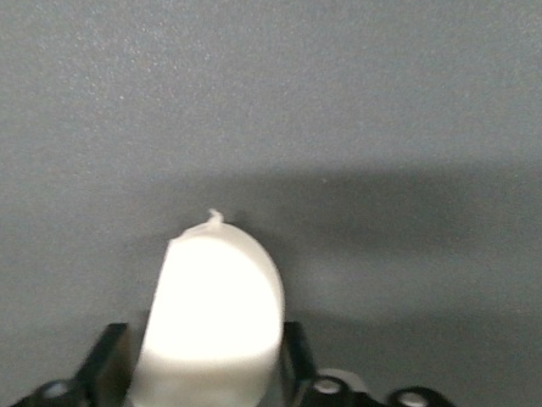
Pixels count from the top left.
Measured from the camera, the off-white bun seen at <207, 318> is 13.9 cm away.
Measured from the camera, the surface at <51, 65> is 15.8 cm away.
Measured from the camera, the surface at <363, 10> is 15.6 cm away.
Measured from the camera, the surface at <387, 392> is 17.8 cm away.
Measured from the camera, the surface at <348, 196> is 16.6 cm away.
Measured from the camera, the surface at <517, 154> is 16.4 cm away.
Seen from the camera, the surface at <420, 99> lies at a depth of 16.1 cm.
